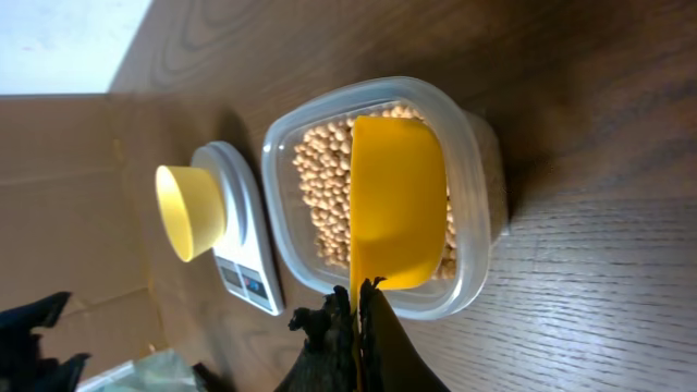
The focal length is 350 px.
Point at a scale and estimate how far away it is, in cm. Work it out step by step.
Location: (241, 248)
Endpoints: (216, 142), (257, 307)
Size in pixels = √((257 - 216)² + (307 - 142)²) = 170 px
Actual size ≈ 22.0 cm
Distance = focal length × actual size / size in pixels = 350 × 22.0 / 170 = 45.3 cm
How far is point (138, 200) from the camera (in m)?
1.002
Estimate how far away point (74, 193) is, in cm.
99.5
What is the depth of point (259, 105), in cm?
38.4
